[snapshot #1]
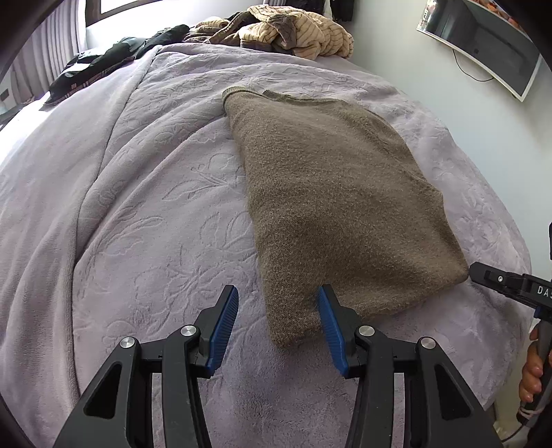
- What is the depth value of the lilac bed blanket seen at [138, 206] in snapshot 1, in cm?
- 15.7 cm.
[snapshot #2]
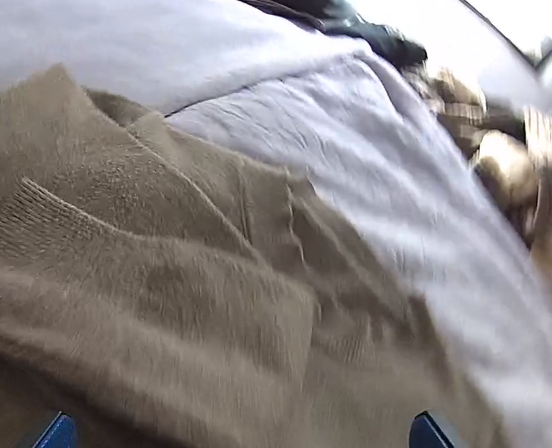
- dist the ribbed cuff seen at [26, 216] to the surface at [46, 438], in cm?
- 10.9 cm.
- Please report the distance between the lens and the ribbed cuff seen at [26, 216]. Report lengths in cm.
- 15.0 cm.
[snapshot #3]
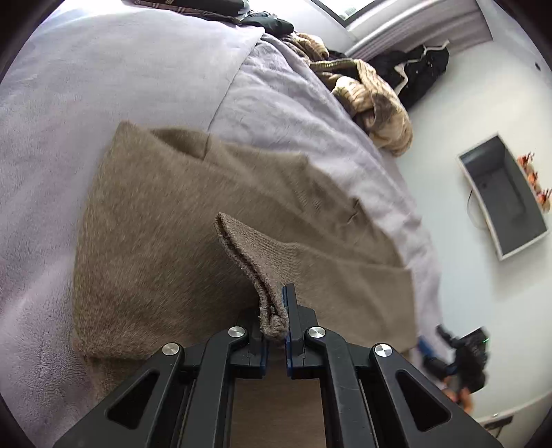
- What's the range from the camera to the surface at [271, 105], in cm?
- 26.1 cm.
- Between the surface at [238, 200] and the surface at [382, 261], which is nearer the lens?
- The surface at [238, 200].
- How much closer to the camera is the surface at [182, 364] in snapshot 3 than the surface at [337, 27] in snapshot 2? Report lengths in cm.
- 66.5 cm.
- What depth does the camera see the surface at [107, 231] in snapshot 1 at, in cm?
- 14.5 cm.
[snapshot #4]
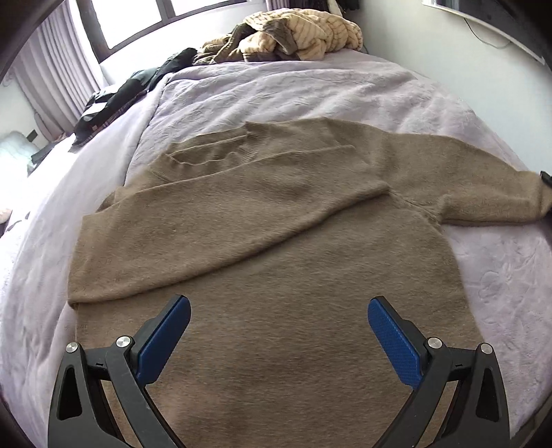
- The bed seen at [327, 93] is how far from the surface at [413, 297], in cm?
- 33.1 cm.
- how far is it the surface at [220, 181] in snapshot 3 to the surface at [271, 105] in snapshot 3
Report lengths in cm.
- 18.3 cm.
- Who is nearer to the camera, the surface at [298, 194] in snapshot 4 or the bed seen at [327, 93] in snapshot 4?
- The surface at [298, 194] in snapshot 4.
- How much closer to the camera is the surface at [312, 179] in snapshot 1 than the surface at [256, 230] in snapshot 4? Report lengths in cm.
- 3.7 cm.
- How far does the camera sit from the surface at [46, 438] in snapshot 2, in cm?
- 7.5 cm.
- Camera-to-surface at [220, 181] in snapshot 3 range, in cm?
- 15.2 cm.
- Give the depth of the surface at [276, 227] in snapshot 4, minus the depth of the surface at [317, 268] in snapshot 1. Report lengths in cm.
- 6.0 cm.
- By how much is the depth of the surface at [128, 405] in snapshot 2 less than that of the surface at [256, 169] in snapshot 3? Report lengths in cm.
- 6.0 cm.
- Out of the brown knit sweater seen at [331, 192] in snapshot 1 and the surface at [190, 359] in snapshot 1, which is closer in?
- The surface at [190, 359] in snapshot 1.
